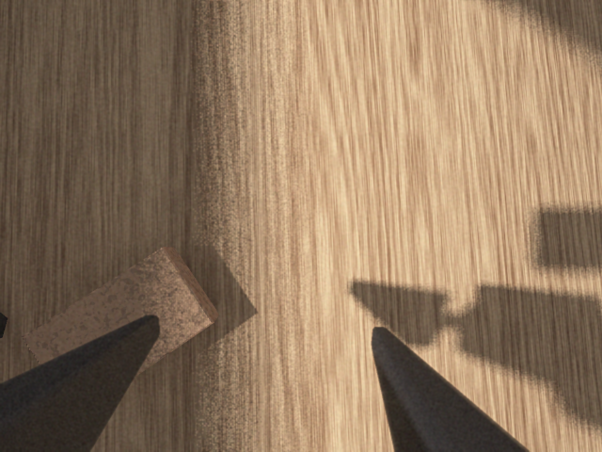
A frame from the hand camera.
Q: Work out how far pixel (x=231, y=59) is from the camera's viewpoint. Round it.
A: 7 inches
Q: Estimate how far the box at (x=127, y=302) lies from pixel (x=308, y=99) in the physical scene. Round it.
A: 6 inches
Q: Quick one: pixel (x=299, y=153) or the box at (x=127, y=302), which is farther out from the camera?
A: Pixel (x=299, y=153)
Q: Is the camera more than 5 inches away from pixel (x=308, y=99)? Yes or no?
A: Yes
